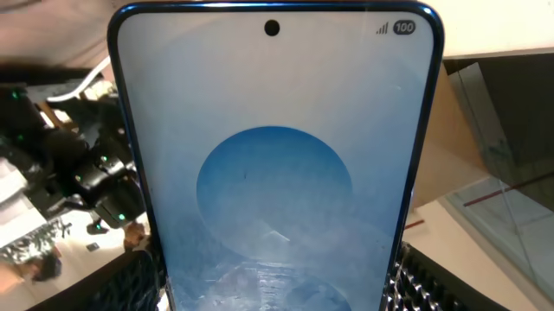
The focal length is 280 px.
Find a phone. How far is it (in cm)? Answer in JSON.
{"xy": [275, 90], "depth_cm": 6.5}
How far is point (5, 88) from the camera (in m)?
0.395
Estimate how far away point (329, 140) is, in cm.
6.9
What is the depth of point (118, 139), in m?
0.356
